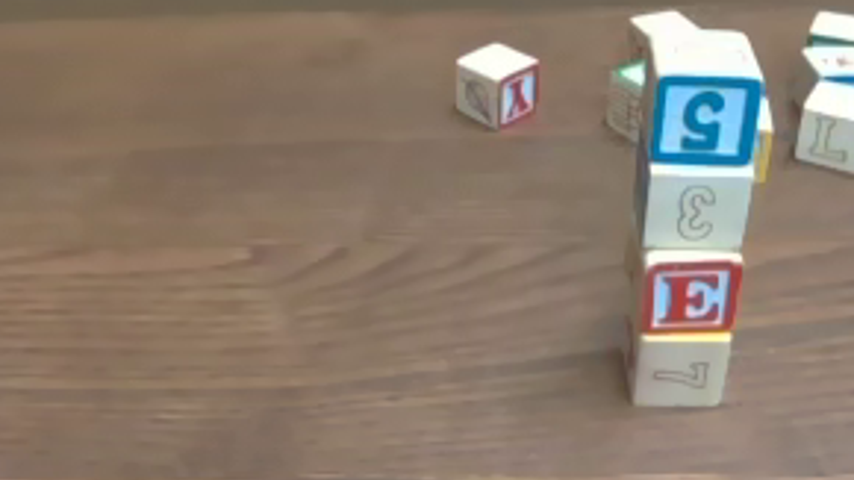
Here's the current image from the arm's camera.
If a flashlight at the stray cube at pixel (840, 122) were aimed straight at the J-marked cube at pixel (493, 72), which way across the photo would its beam point, right or left?
Left
Would a gripper entering from the right border of the photo reach the stray cube at pixel (840, 122) sooner than one entering from the left border?
Yes
